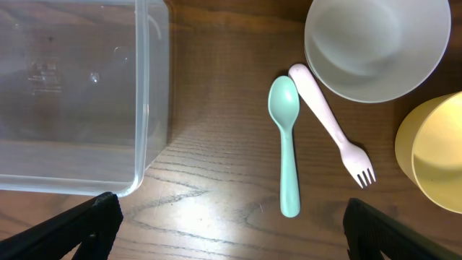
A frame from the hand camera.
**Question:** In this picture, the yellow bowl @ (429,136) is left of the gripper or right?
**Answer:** right

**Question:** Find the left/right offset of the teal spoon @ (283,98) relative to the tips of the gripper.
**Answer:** right by 5.7 centimetres

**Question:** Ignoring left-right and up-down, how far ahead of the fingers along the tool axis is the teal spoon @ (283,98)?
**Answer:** 17.1 centimetres

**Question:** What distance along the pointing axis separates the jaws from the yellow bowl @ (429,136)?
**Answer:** 15.4 centimetres

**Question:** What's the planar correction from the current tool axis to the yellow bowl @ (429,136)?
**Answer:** right by 21.5 centimetres, down by 4.0 centimetres

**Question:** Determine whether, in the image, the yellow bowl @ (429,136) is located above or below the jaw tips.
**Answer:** above

